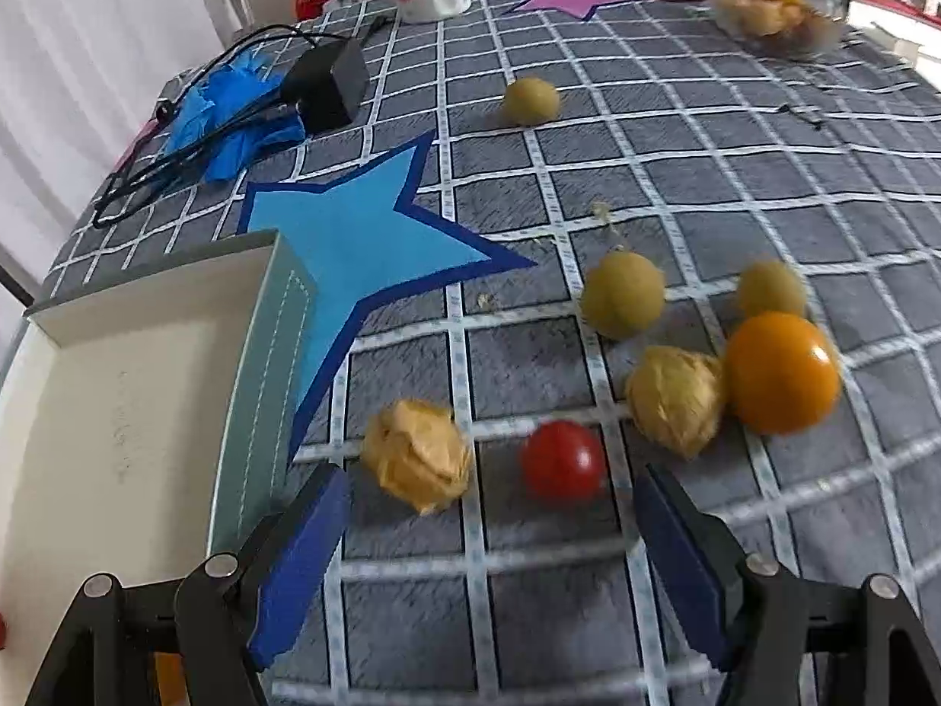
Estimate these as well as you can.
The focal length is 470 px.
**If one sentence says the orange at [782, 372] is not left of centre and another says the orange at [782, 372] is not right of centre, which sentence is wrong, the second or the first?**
The second.

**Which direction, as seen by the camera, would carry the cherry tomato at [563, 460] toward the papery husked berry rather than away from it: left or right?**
Left.

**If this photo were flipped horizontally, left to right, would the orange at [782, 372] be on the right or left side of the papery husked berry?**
Left.

